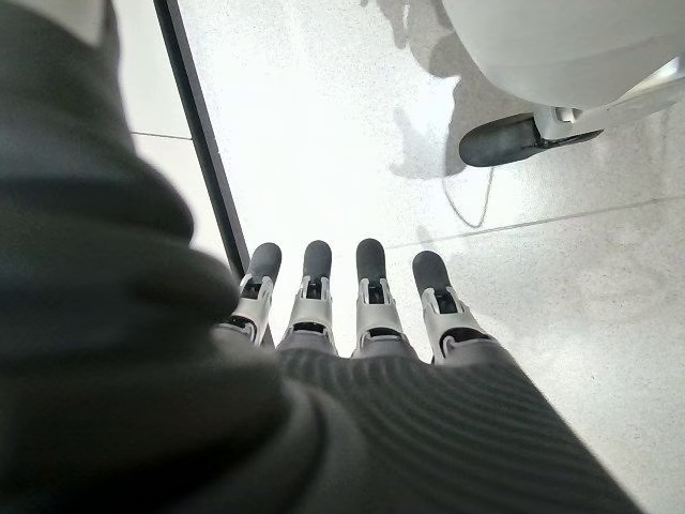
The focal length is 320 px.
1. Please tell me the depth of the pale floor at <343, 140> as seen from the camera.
0.620 meters
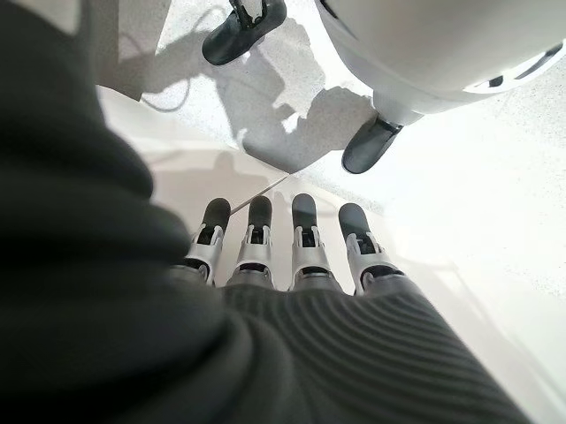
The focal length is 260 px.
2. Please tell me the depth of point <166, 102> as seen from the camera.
0.595 meters
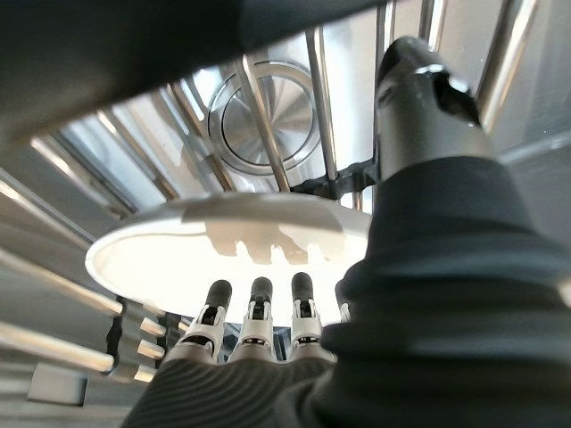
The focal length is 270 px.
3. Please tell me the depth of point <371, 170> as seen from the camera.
0.168 meters
